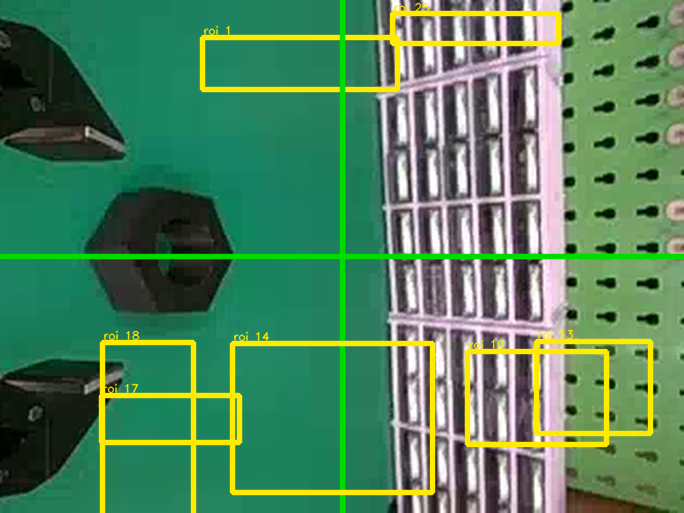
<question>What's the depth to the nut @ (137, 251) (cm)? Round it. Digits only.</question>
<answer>30</answer>
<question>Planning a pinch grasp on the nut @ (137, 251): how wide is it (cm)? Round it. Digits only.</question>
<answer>10</answer>
